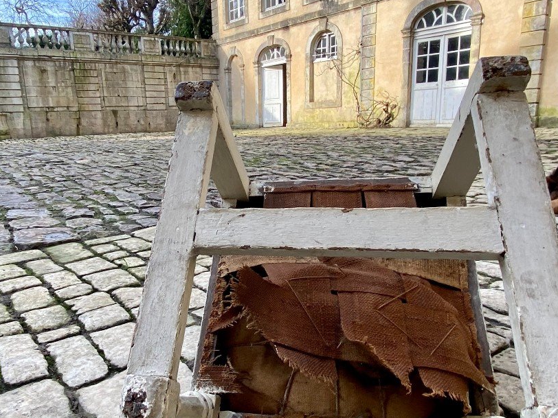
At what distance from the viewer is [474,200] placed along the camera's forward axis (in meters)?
4.41

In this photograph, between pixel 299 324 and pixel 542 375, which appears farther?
pixel 299 324

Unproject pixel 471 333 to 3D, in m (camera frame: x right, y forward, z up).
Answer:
(0.56, 1.35, -0.37)

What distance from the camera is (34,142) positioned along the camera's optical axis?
13.6 metres

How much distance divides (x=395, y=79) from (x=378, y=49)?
1219mm

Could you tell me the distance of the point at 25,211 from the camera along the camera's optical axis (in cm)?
433

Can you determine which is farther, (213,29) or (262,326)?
(213,29)

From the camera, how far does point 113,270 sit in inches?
111

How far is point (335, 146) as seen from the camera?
9.92 meters

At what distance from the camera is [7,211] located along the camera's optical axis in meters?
4.36

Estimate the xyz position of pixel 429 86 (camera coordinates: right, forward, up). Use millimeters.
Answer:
(4496, 14130, 3706)

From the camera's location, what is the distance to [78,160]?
8.61 meters

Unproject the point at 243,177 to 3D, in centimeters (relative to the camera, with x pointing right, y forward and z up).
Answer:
(-13, 164, 12)

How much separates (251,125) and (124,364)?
19.5 metres

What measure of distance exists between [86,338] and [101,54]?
18485 mm

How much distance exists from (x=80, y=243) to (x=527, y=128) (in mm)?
3232

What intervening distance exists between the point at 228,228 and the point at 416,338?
1.99 feet

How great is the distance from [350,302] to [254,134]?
14354 mm

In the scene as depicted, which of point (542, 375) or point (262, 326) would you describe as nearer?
point (542, 375)

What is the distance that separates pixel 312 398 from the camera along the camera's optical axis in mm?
1213

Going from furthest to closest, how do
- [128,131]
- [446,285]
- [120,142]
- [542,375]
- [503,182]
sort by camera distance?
[128,131]
[120,142]
[446,285]
[503,182]
[542,375]

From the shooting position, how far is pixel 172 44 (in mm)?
20116

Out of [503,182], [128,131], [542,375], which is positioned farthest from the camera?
[128,131]
